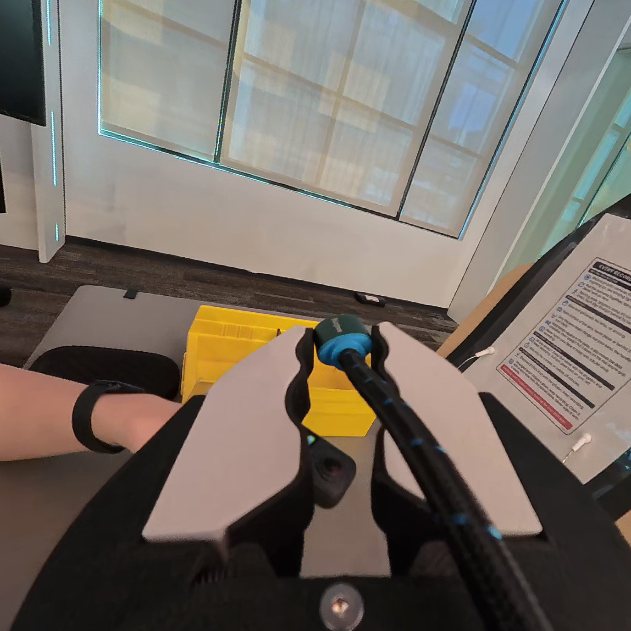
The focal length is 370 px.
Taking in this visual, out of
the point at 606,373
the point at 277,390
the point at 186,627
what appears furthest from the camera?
the point at 606,373

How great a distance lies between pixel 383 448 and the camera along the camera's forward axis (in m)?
0.081

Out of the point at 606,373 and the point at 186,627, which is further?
the point at 606,373

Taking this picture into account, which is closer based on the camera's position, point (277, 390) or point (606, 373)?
point (277, 390)

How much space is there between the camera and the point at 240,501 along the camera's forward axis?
0.219 ft

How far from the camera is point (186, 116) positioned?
8.867ft

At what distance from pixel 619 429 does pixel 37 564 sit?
1.817 ft

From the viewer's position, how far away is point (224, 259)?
3104 mm

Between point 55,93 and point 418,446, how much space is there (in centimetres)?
300.7

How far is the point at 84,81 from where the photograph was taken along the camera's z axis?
97.66 inches

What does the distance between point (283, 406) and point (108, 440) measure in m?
0.341

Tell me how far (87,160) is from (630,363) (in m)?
3.068

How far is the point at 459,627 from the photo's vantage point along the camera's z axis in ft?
0.140

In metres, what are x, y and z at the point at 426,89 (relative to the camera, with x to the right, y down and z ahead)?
(0.878, -1.712, 2.973)

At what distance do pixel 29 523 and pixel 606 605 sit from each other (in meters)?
0.469

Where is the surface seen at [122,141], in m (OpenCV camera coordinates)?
(-1.225, -1.087, 2.643)

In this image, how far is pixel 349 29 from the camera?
270.3 cm

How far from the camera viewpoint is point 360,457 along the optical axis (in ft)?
1.785

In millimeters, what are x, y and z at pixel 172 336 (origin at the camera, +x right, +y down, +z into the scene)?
(-261, 47, 714)

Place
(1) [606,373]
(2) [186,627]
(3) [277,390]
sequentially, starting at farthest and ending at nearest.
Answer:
(1) [606,373]
(3) [277,390]
(2) [186,627]

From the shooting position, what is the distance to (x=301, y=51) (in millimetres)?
2698

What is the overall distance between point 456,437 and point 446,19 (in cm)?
358.2
